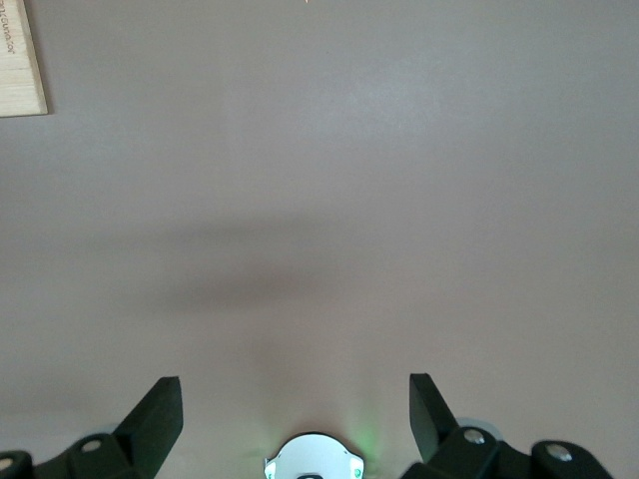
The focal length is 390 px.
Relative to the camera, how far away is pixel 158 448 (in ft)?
0.42

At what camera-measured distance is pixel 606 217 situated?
24.34 inches

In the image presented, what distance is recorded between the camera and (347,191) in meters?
0.61

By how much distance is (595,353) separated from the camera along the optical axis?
67.7cm

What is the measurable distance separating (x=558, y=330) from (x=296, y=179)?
52.3cm

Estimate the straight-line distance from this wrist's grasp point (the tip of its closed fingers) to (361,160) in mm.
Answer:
482

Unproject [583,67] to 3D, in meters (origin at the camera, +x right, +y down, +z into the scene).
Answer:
(0.386, -0.257, 0.565)

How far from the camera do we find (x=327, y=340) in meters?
0.68

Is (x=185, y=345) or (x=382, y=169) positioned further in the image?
(x=185, y=345)

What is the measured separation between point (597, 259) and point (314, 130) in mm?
513

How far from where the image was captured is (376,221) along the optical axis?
0.63m

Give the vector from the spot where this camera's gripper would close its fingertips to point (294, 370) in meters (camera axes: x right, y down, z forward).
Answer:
(-0.040, 0.174, 0.530)

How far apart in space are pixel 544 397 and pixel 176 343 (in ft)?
2.21

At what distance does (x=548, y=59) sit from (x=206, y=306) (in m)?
0.66

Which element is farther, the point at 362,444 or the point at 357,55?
the point at 362,444

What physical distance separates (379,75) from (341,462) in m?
0.67

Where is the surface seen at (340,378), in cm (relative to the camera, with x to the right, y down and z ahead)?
(3.4, 24.9, 69.6)

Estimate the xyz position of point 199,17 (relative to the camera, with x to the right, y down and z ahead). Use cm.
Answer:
(-17.8, -32.5, 55.6)

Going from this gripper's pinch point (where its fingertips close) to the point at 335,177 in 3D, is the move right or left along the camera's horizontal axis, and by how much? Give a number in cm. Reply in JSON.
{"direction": "right", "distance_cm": 3.3}

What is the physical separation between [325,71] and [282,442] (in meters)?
0.66

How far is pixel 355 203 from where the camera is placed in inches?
24.38

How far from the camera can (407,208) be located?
620 millimetres

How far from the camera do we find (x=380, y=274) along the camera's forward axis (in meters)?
0.65

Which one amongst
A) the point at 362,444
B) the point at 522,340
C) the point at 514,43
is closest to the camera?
the point at 514,43

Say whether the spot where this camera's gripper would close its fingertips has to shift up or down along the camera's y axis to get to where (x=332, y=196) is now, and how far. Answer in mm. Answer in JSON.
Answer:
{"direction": "up", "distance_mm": 131}

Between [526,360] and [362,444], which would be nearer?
[526,360]

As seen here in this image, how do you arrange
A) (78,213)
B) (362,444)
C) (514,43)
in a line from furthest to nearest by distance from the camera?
(362,444), (78,213), (514,43)
